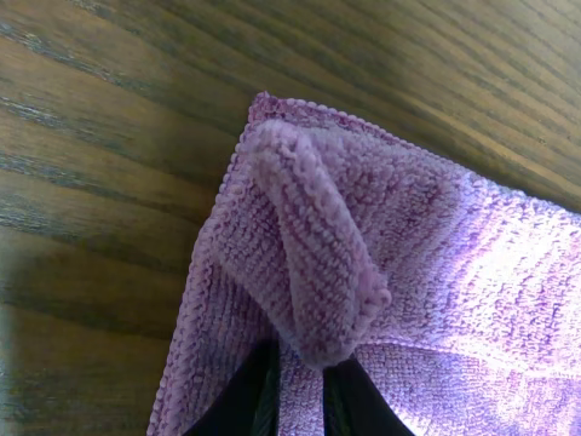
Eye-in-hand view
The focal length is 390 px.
Need depth of the point at (64, 66) from the camera.
3.0 inches
How long would a straight line from the point at (170, 206) to the point at (522, 72) be?
4.9 inches
Find the depth of the point at (170, 206).
3.4 inches
distance from the point at (260, 202) to the point at (64, 66)?
1.8 inches
